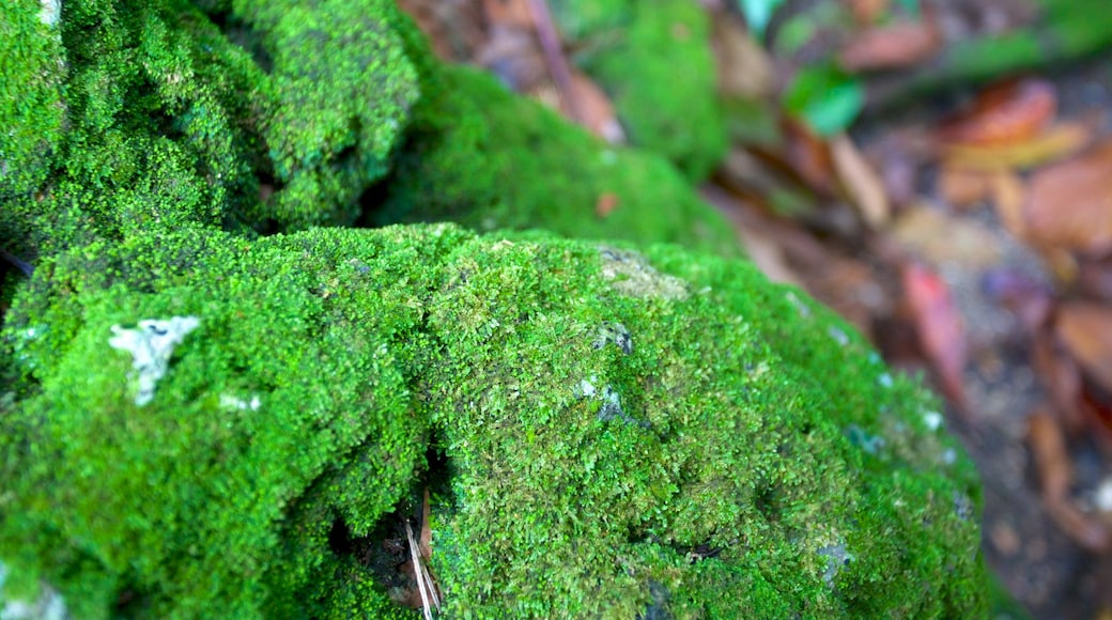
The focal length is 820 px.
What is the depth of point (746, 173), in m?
0.478
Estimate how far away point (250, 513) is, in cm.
19.2
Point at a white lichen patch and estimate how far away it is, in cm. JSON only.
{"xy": [151, 349], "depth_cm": 19.2}
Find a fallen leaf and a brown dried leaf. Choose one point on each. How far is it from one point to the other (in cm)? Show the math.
Fallen leaf: at (938, 328), depth ≈ 48.7 cm
Brown dried leaf: at (1020, 149), depth ≈ 54.2 cm
Gap in the image plane ≈ 14.1 cm
Depth gap = 54.2 - 48.7 = 5.5 cm
Straight-line distance = √(gap in the image plane² + depth gap²) = √(14.1² + 5.5²) = 15.1 cm
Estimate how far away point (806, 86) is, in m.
0.498
